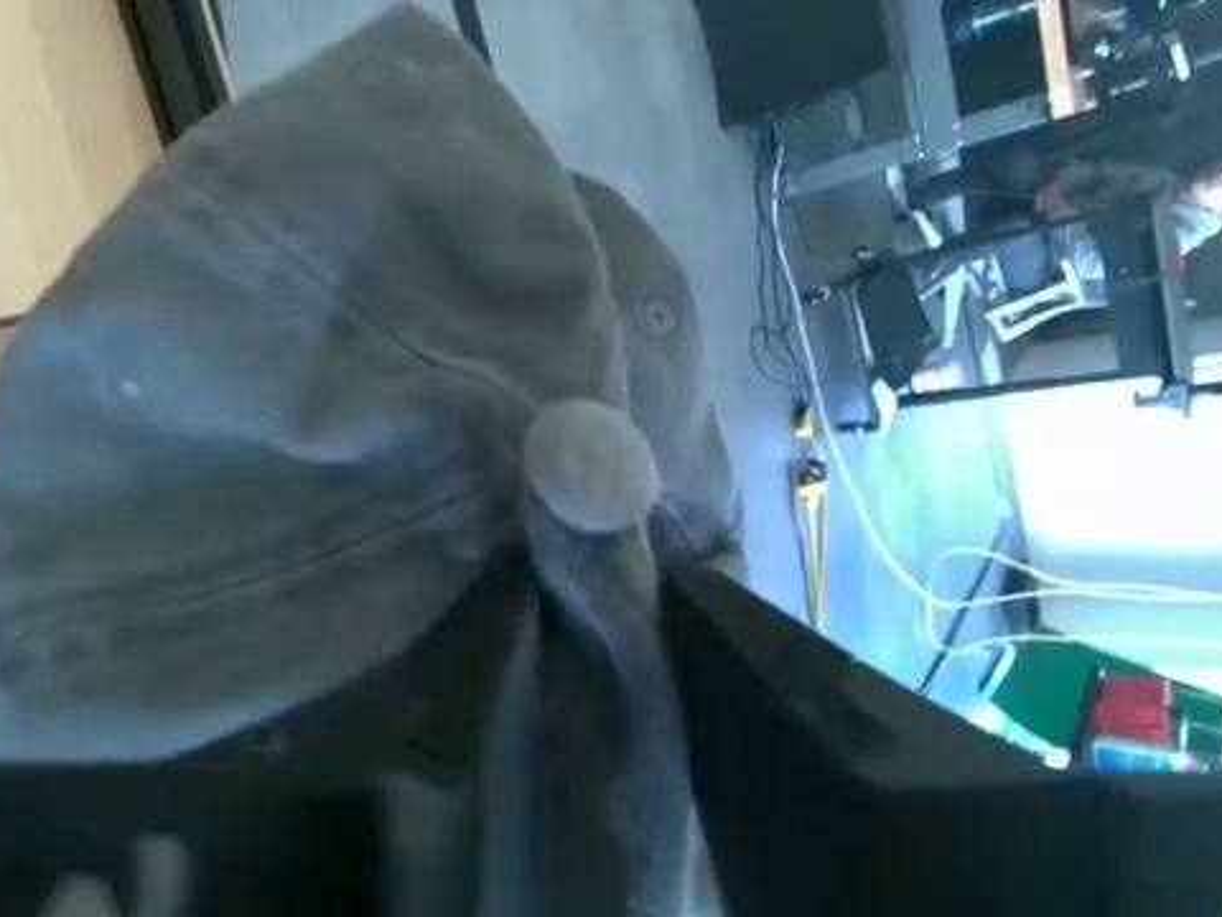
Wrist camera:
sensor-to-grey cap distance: 11 centimetres
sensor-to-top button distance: 10 centimetres
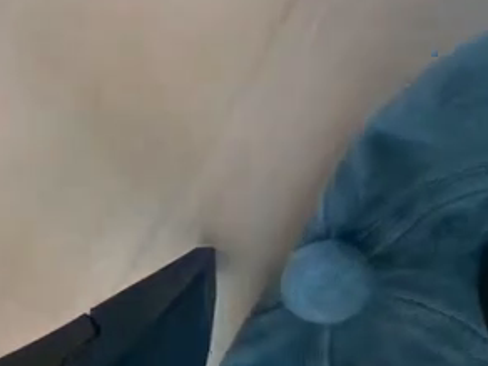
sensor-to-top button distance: 9 centimetres
